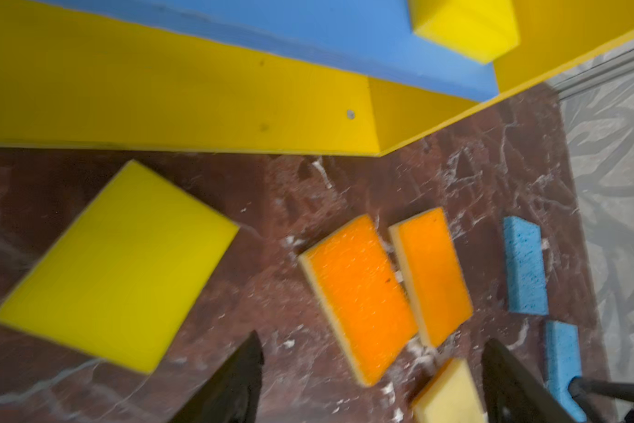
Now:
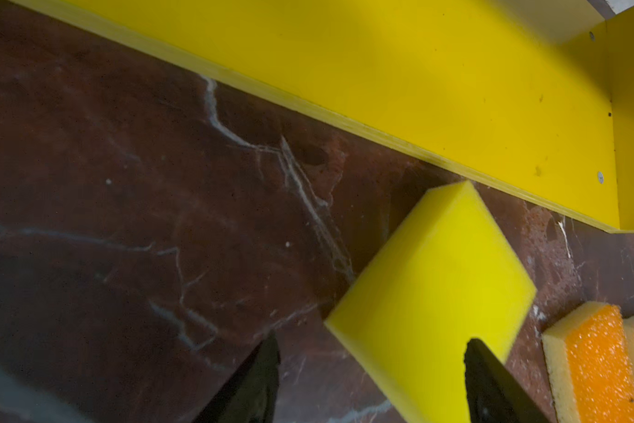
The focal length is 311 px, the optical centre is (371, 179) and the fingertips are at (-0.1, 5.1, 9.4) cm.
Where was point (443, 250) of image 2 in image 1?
[102, 222]
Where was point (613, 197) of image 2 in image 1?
[369, 126]
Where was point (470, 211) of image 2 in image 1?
[137, 181]
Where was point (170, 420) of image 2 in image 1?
out of view
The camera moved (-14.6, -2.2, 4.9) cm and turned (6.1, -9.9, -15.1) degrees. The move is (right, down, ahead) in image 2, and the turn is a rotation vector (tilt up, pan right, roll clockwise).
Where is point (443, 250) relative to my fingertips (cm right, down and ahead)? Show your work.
Same point in image 1: (102, 222)
Lens distortion: small
Corrected for the turn = (102, 222) rotated by (-6.1, 9.9, 15.1) degrees = (177, 191)
Parallax in x = 177 - 443 = -266 px
Pixels from centre = 177 - 371 = -194 px
Depth = (focal length * move right - pixels from centre * move ahead) / parallax = (311 * (-14.6) - (-194) * 4.9) / (-266) = (-4540.6 - (-950.6)) / (-266) = -3590 / (-266) = 13.5 cm
Right of the camera ≈ 3.2 cm
Down from the camera ≈ 2.9 cm
Offset = (right, down, depth) - fingertips = (3.2, 2.9, 13.5) - (-0.1, 5.1, 9.4) = (3.3, -2.2, 4.1) cm
Between the fingers? no
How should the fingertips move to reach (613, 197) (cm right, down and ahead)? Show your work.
Same point in image 1: (369, 126)
Lens distortion: small
Corrected for the turn = (369, 126) rotated by (-6.1, 9.9, 15.1) degrees = (432, 167)
Parallax in x = 432 - 613 = -181 px
Pixels from centre = 432 - 371 = 61 px
Depth = (focal length * move right - pixels from centre * move ahead) / parallax = (311 * (-14.6) - 61 * 4.9) / (-181) = (-4540.6 - 298.9) / (-181) = -4839.5 / (-181) = 26.7 cm
Right of the camera = (x - centre x) * depth / focal length = (613 - 371) * 26.7 / 311 = 20.8 cm
Down from the camera = (y - centre y) * depth / focal length = (197 - 179) * 26.7 / 311 = 1.5 cm
Offset = (right, down, depth) - fingertips = (20.8, 1.5, 26.7) - (-0.1, 5.1, 9.4) = (20.9, -3.6, 17.3) cm
Between the fingers? no
